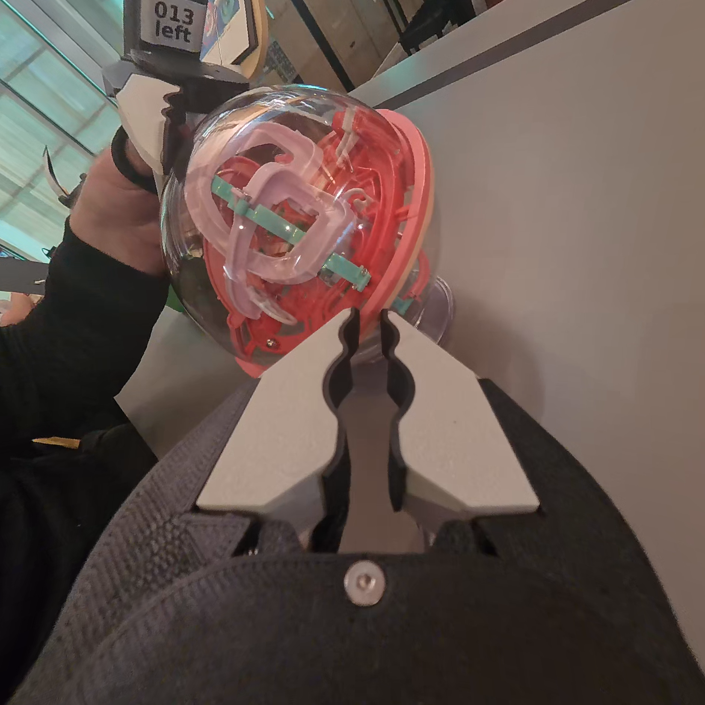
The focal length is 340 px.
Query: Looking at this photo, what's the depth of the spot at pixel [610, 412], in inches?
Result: 5.9
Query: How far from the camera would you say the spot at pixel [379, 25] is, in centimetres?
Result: 319.1
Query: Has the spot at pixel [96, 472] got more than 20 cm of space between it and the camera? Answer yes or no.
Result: Yes.
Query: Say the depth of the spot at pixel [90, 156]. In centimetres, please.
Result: 450.4
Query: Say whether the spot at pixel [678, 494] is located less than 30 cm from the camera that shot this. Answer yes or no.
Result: Yes.
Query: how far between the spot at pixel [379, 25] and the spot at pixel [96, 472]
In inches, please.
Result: 170.1
